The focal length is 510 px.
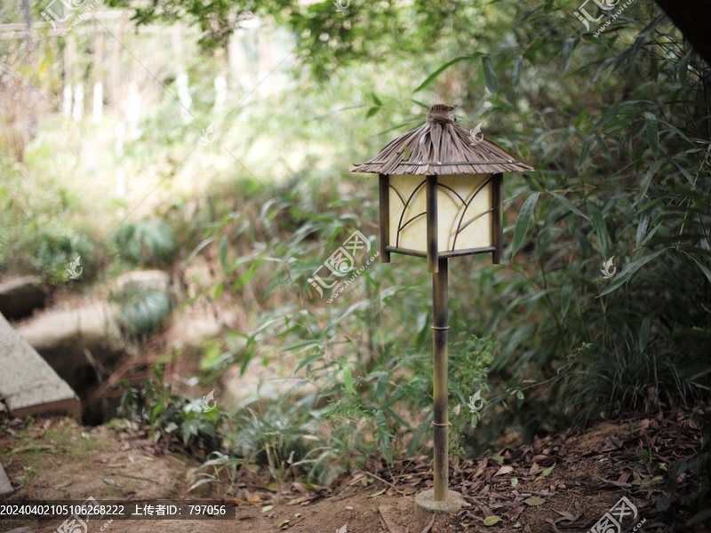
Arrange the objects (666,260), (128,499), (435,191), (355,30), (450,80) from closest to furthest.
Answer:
(435,191)
(128,499)
(666,260)
(355,30)
(450,80)

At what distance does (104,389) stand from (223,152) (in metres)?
2.57

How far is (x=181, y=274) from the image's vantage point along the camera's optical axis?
4406mm

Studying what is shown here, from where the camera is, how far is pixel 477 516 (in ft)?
4.76

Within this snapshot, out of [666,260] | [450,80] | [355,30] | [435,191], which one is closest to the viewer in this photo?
[435,191]

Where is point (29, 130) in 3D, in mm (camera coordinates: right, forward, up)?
(-2433, 3779, 1019)

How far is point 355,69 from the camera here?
4220mm

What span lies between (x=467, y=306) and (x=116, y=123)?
382 centimetres

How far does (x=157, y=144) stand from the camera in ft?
15.4

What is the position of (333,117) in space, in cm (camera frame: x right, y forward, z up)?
(-19, 443, 129)

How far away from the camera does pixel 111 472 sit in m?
1.80

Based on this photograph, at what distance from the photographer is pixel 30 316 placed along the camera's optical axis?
327cm

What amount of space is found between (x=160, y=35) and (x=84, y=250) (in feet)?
8.38

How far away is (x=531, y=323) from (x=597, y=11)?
140 cm

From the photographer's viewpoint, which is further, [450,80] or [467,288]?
[450,80]

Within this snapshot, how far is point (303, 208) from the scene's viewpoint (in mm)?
4338

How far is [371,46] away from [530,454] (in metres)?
2.47

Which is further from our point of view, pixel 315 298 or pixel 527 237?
pixel 315 298

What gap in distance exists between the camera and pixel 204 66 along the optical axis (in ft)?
16.7

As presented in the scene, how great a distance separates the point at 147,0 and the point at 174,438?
2.98 meters

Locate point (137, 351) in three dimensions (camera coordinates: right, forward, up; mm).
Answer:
(-1639, 3818, -637)

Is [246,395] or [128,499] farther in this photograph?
[246,395]

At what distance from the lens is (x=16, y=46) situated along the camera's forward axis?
9.68ft
